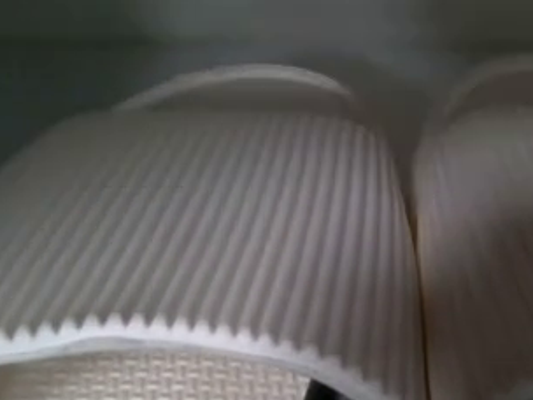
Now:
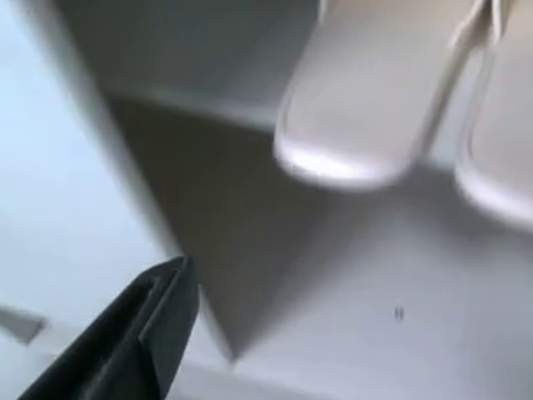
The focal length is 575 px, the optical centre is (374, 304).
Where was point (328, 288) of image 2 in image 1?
out of view
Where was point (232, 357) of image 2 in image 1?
out of view
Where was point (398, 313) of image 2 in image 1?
out of view
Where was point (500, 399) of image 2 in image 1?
out of view
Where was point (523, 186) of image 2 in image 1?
out of view
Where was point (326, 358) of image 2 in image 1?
out of view
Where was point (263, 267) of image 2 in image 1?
out of view
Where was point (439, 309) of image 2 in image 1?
out of view
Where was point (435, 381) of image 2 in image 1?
out of view
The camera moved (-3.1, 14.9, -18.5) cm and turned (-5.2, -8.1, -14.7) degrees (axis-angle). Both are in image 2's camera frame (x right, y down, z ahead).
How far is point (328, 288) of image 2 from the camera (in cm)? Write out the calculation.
Same point in image 1: out of view, so can't triangulate
Depth by eye ~ 47.0 cm
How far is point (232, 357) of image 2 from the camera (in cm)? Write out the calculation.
Same point in image 1: out of view, so can't triangulate
Depth by eye ~ 44.7 cm
